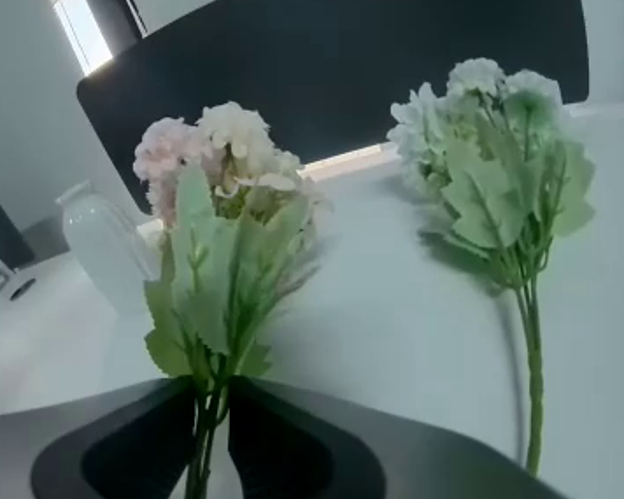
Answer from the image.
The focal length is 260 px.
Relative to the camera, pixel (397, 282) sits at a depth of 183 mm.
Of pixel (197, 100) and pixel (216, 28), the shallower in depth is pixel (216, 28).
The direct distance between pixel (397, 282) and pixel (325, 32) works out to 284 mm.
